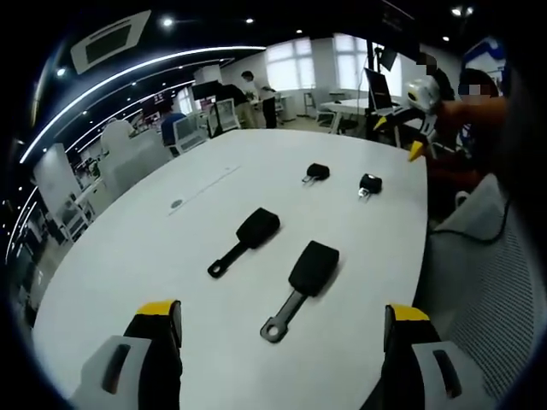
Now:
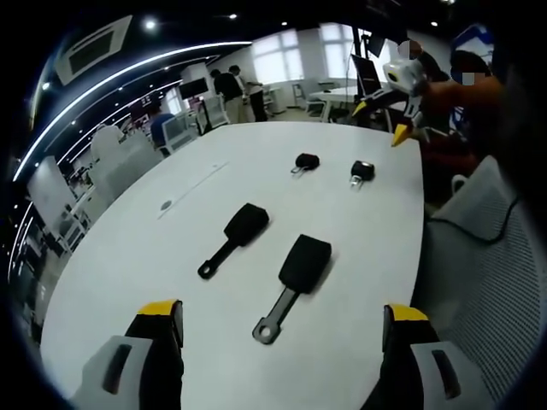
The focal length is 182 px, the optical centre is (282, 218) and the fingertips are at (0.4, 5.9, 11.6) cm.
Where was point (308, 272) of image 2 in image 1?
[316, 276]
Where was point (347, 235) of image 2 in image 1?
[354, 243]
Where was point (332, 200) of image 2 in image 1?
[341, 210]
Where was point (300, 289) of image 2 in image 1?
[308, 292]
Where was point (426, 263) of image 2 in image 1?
[427, 272]
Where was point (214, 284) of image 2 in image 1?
[224, 283]
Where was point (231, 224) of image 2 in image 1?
[243, 227]
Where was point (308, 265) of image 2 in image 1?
[317, 269]
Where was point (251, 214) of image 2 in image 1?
[263, 219]
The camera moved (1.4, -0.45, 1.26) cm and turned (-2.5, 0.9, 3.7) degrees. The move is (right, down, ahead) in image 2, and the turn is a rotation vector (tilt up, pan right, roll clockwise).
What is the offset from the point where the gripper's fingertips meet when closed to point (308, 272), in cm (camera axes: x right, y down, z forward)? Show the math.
Match in image 1: (316, 276)
Lens distortion: small
Without the rotation = (316, 276) rotated by (2.5, -0.9, -3.7) degrees = (316, 265)
Disparity in x = 316 - 308 = 8 px, too small to triangulate
Estimated depth ≈ 21.1 cm
Right of the camera ≈ 3.1 cm
Down from the camera ≈ 6.5 cm
From the fingertips = (right, down, depth) - fingertips = (3.1, 6.5, 21.1) - (0.4, 5.9, 11.6) = (2.7, 0.6, 9.5) cm
Is that point where the fingertips would close? no
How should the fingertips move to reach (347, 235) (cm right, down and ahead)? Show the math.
Match in image 1: (354, 243)
Lens distortion: small
Without the rotation = (354, 243) rotated by (2.5, -0.9, -3.7) degrees = (352, 230)
Disparity in x = 352 - 347 = 5 px, too small to triangulate
Estimated depth ≈ 27.0 cm
Right of the camera ≈ 10.1 cm
Down from the camera ≈ 2.6 cm
From the fingertips = (right, down, depth) - fingertips = (10.1, 2.6, 27.0) - (0.4, 5.9, 11.6) = (9.7, -3.3, 15.4) cm
Is that point where the fingertips would close? no
